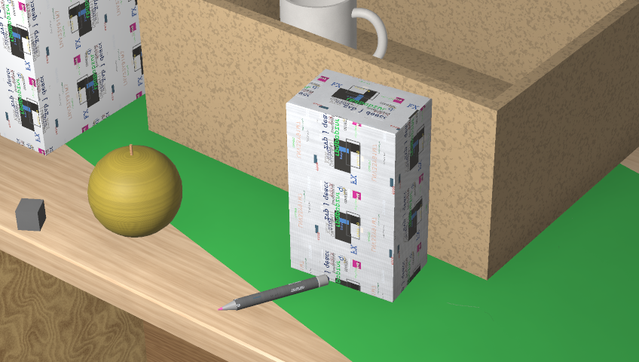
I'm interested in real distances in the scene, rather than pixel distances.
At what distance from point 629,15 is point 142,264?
1.586ft

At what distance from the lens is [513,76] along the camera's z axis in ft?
5.24

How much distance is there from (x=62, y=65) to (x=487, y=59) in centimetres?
43.7

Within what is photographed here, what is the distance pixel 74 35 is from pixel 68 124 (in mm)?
91

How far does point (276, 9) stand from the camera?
162.3 centimetres

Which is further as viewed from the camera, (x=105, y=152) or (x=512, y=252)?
(x=105, y=152)

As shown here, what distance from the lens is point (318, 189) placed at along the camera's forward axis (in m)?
1.29

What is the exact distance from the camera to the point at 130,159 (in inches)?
53.45

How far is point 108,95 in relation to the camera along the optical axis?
61.09 inches

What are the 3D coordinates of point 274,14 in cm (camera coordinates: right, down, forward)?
(-4.7, -17.3, 162.4)

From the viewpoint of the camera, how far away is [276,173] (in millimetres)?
1449

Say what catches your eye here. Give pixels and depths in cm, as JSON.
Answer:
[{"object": "pen", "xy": [276, 292], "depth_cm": 131.1}]

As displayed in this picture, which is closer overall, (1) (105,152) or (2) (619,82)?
(2) (619,82)

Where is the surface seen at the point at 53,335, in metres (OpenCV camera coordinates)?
(-0.364, 0.212, 2.133)

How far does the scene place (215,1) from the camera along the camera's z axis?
1401mm

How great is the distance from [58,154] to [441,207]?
0.40m

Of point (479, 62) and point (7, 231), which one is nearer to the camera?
point (7, 231)

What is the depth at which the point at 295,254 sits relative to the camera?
134.2cm
